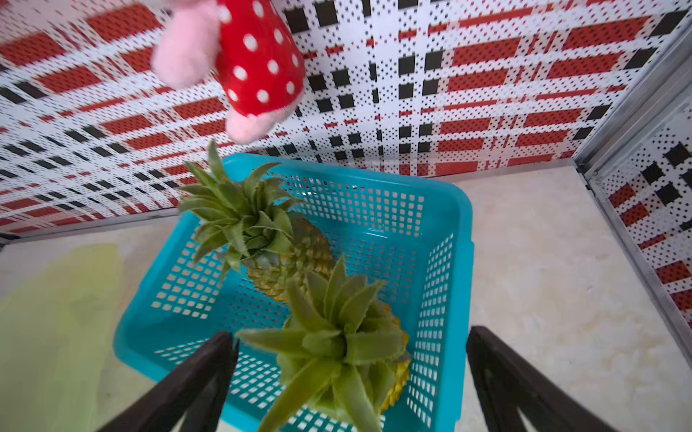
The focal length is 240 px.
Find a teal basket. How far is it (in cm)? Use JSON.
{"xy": [395, 221], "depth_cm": 34.1}
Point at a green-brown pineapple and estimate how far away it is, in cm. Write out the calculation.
Location: (272, 240)
Endpoints: (209, 167), (284, 289)
Size in the image = sqrt((284 - 209)^2 + (289 - 167)^2) = 143 px
Actual size: about 13.9 cm
Depth = focal length * actual size / size in the image = 240 * 13.9 / 143 = 23.3 cm
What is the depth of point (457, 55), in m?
0.28
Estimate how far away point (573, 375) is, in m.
0.26
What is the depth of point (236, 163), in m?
0.36
